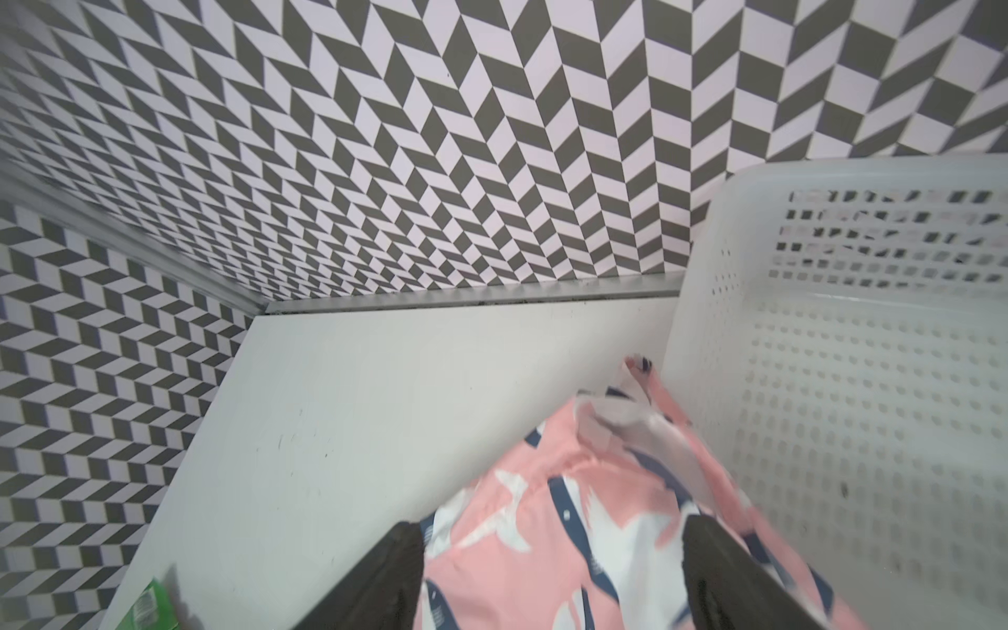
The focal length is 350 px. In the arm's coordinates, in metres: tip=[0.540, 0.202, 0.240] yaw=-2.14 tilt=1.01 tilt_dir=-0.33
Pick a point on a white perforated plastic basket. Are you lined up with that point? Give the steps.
White perforated plastic basket: at (819, 381)
Where the gripper would land if it went straight down: (612, 529)
Offset right in the picture ≈ 0.165 m
Offset up in the picture ≈ 0.094 m
Picture right, in the arm's axes = (cos(yaw), sin(yaw)) = (cos(-2.14), sin(-2.14)) = (-0.539, -0.842)
Picture up, in the arm's axes = (-sin(yaw), cos(yaw)) = (0.842, -0.539)
Move = offset right * picture right + offset up * picture up = 0.165 * (-0.539, -0.842) + 0.094 * (0.842, -0.539) = (-0.010, -0.190) m
Target = tip + move = (0.540, 0.202) + (-0.010, -0.190) = (0.530, 0.012) m
Distance to move = sqrt((-0.010)^2 + (-0.190)^2) = 0.190 m
Lined up (within 0.02 m)? 0.190 >= 0.02, so no
